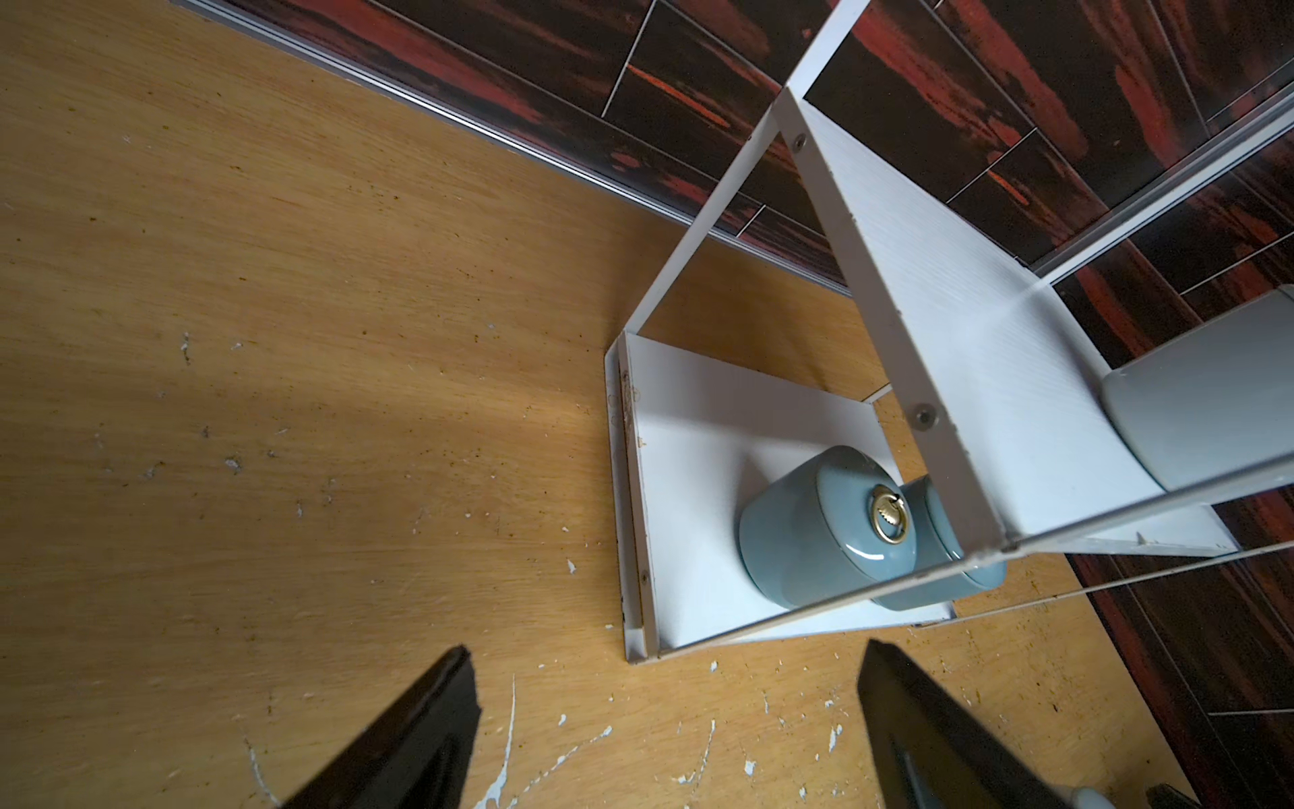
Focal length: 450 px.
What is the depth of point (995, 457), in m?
0.127
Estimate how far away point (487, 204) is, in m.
0.369
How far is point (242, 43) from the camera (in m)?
0.318
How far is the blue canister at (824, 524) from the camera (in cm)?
24.9
